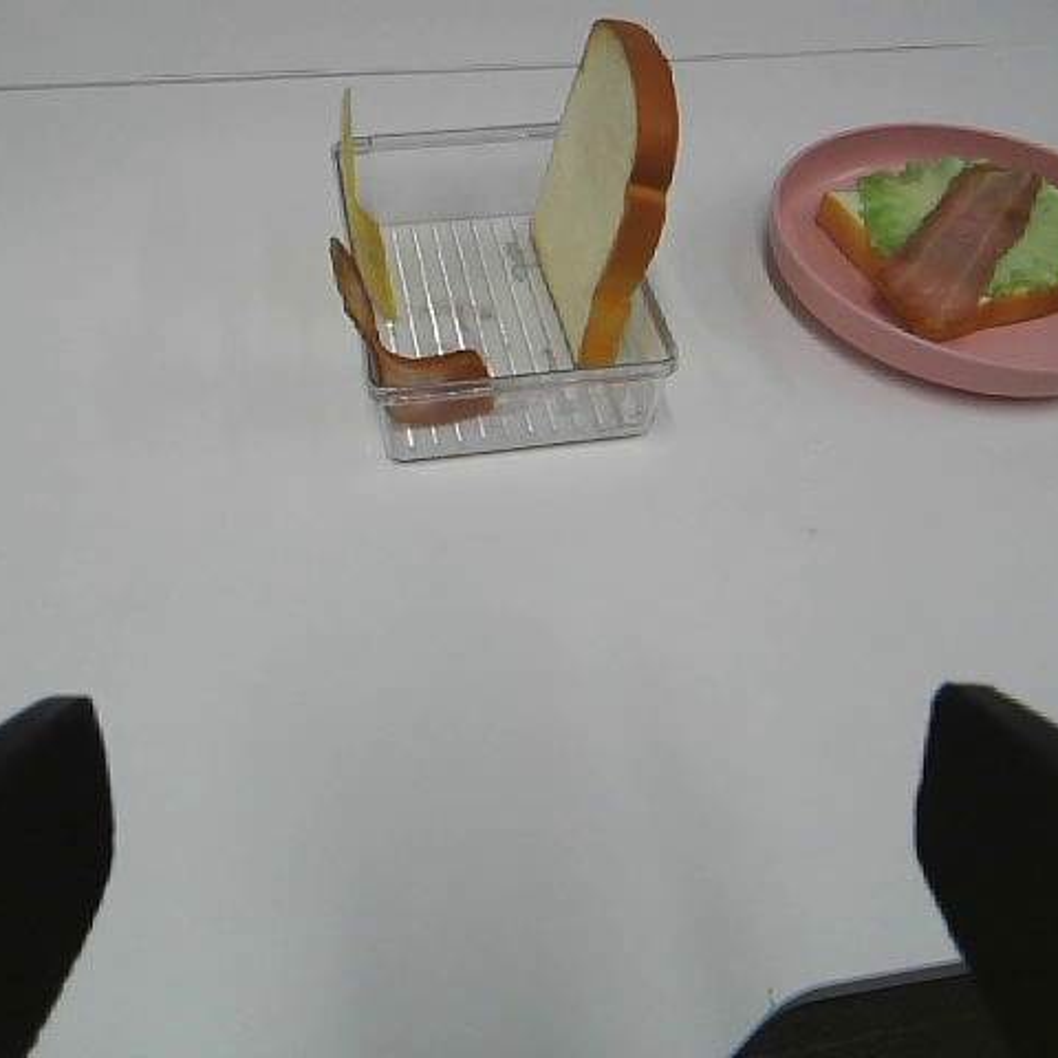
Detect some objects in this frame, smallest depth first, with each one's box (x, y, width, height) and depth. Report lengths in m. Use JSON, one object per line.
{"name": "bread slice", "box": [533, 20, 146, 346], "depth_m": 0.490}
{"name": "brown bacon strip", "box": [877, 163, 163, 176], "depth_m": 0.539}
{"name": "yellow cheese slice", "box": [339, 86, 60, 234], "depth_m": 0.550}
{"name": "clear wire basket", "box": [355, 123, 322, 338], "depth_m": 0.599}

